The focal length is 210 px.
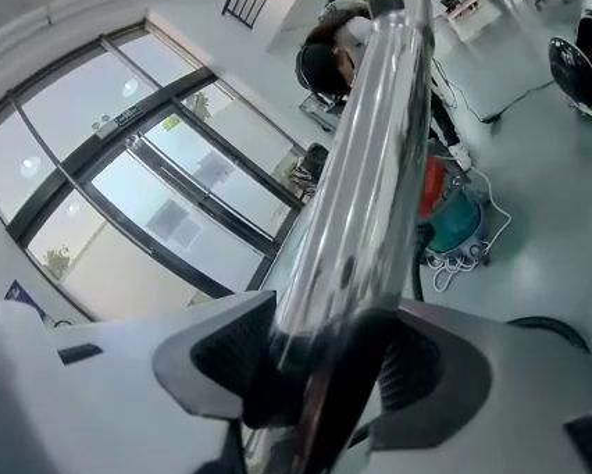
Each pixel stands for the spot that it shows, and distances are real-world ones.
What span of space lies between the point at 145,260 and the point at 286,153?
254.0 centimetres

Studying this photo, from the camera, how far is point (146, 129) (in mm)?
2226

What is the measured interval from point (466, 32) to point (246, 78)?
3685 millimetres

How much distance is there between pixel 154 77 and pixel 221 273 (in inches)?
119.74

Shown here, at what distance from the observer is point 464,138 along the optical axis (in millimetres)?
1055

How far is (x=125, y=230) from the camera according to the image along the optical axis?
2026mm

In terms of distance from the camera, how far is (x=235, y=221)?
106.34 inches

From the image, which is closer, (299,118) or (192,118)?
(192,118)

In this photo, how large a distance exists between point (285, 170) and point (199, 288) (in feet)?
6.878

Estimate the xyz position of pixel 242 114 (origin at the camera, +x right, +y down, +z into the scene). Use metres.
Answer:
(-0.914, -1.936, 2.998)

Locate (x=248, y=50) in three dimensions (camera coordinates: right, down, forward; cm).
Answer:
(-97.5, -328.6, 285.5)

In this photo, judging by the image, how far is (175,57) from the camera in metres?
2.504

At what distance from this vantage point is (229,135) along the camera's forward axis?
9.304ft

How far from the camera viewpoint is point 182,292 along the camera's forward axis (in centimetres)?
225.3

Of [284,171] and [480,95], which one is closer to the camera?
[480,95]

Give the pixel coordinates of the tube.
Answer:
(359,193)

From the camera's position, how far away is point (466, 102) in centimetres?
117.6
